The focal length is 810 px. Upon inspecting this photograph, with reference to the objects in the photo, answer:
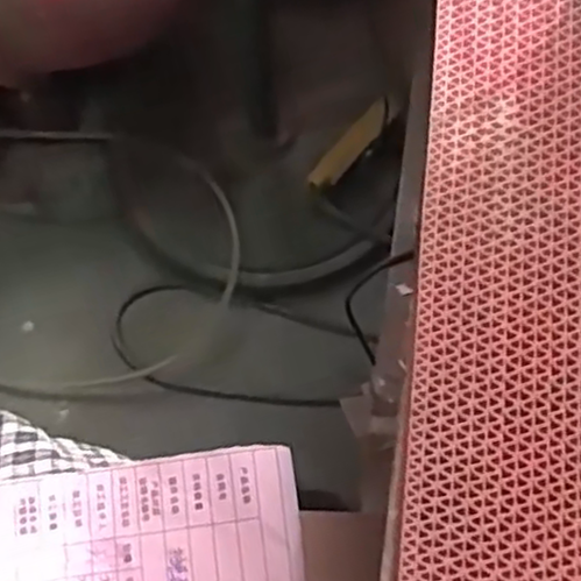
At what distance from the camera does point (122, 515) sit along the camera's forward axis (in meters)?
0.363

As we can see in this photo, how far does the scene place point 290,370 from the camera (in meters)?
1.039

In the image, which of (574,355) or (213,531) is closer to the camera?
(574,355)

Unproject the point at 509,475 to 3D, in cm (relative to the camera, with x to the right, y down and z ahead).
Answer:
(8.1, 6.8, 29.2)

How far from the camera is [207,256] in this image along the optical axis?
41.26 inches

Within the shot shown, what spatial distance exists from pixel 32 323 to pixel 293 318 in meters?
0.340

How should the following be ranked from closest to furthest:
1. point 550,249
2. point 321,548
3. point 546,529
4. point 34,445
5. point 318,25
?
1. point 546,529
2. point 550,249
3. point 321,548
4. point 34,445
5. point 318,25

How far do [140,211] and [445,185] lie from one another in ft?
2.576

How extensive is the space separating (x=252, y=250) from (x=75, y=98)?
301mm

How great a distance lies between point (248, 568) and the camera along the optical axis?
35.3cm

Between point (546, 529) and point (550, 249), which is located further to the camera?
point (550, 249)

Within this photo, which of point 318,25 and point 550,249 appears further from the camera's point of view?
point 318,25

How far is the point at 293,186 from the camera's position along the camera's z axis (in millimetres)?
1051

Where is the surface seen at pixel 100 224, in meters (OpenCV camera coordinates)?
(-0.246, -0.085, 1.079)

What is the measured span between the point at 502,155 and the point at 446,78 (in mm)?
42

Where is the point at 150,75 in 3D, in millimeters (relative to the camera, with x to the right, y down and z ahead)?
(-182, -282, 1095)

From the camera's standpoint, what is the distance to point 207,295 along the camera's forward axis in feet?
3.446

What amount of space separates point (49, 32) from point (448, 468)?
2.325ft

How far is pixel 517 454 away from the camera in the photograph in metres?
0.294

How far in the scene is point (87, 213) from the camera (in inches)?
42.77

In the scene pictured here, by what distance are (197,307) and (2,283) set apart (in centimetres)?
25.9

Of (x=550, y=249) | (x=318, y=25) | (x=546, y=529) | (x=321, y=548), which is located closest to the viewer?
(x=546, y=529)

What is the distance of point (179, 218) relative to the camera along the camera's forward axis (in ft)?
3.462
